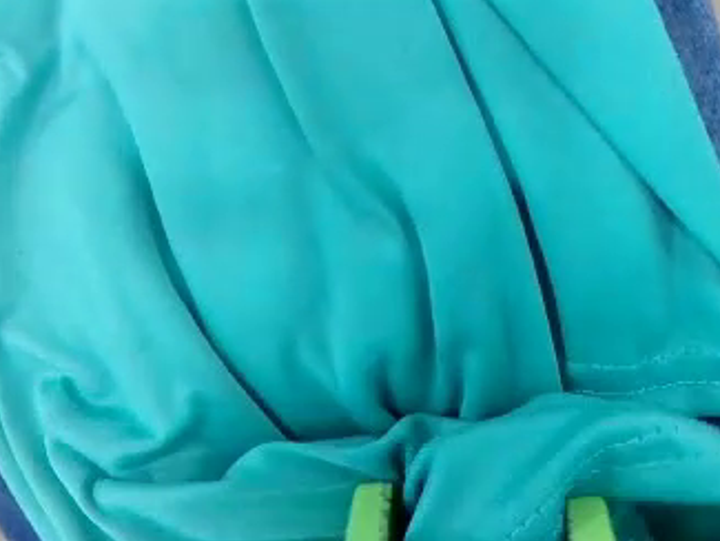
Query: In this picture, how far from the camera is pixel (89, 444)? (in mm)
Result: 159 mm from the camera.
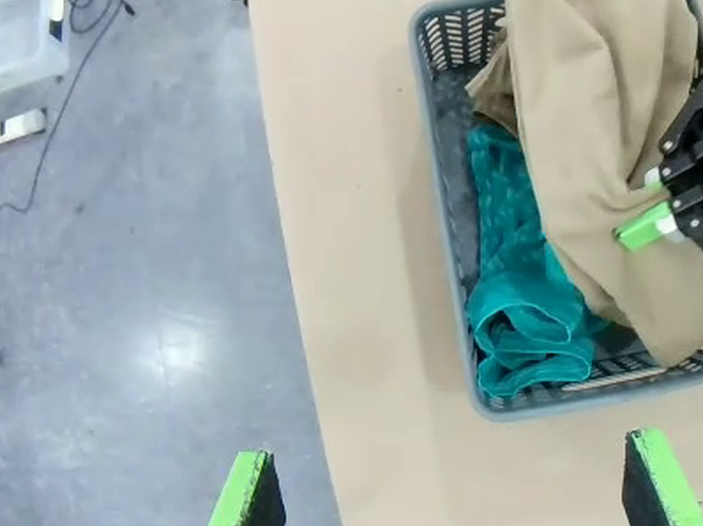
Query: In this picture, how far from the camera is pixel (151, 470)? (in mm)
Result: 1522 mm from the camera.
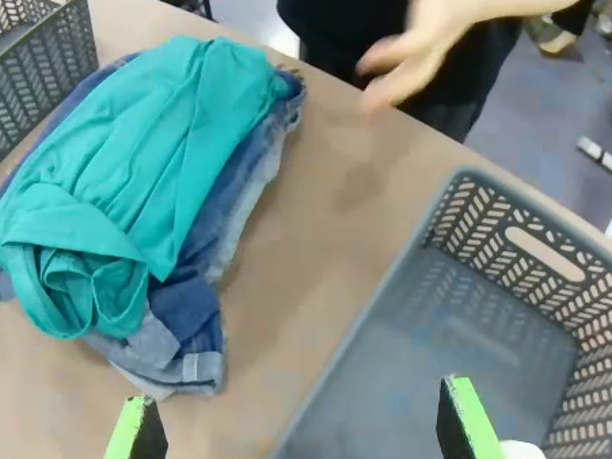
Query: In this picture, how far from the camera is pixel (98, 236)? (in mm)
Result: 303 mm from the camera.
